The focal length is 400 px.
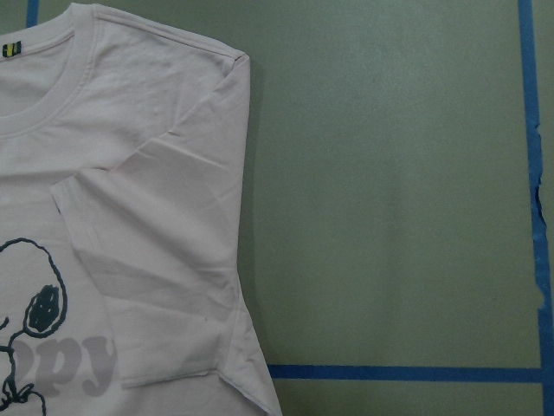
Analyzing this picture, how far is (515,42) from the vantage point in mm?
299

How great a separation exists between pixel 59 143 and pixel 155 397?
0.696 ft

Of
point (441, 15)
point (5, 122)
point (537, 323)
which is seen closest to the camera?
point (537, 323)

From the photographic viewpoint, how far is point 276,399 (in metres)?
0.28

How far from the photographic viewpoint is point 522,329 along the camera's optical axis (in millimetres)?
277

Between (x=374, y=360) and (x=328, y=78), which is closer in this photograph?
(x=374, y=360)

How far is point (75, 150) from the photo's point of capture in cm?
32.3

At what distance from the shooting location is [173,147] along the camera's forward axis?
1.034 ft

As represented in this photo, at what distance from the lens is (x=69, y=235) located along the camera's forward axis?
315mm

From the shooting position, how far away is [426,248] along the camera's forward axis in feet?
0.95

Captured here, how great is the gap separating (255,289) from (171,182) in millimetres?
105

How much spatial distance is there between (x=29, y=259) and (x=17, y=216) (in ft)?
0.12

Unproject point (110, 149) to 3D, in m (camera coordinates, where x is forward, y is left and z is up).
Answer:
(0.320, 0.134, 0.046)

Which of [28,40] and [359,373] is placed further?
[28,40]

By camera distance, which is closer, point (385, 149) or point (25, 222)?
point (385, 149)

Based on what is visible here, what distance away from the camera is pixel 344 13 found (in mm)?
314

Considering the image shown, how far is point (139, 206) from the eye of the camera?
0.31 metres

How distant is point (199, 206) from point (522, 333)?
248 mm

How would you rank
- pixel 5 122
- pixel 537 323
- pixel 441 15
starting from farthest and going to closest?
pixel 5 122
pixel 441 15
pixel 537 323

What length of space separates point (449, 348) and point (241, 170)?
0.650 feet

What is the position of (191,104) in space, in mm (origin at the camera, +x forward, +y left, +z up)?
(318, 69, 81)

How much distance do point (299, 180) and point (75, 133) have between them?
185 millimetres

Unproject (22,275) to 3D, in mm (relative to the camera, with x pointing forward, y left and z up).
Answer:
(314, 202, -54)
